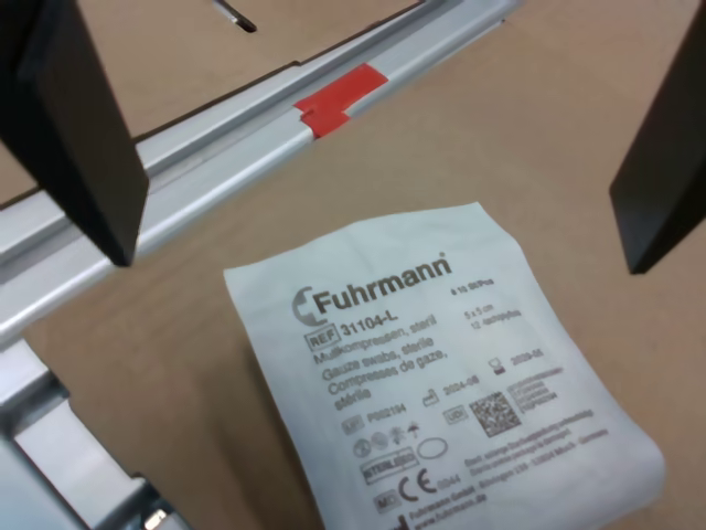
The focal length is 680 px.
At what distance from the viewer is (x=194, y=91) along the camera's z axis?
0.788 feet

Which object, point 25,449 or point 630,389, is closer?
point 25,449

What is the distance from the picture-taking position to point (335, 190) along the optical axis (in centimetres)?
22.0

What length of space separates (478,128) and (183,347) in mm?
131

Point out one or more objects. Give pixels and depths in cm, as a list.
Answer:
- metal rail (222,122): 23.5 cm
- cotton packet (435,370): 15.4 cm

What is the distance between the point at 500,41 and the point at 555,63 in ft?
0.078

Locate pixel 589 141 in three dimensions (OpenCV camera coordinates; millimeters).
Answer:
(85, -44, 249)

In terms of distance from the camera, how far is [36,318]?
0.603ft

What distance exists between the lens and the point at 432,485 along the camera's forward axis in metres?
0.138

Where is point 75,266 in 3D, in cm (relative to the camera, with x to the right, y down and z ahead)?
(-7.9, 0.1, 19.4)

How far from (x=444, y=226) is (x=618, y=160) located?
102 mm

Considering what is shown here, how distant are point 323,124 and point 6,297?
0.116 m

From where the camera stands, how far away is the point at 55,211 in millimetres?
204

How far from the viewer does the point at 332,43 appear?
26.6 centimetres

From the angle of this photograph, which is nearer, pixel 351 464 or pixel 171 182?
pixel 351 464

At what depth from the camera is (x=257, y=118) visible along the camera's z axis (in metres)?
0.240

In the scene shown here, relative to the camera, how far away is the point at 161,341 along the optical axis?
0.593ft

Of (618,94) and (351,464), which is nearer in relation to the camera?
(351,464)
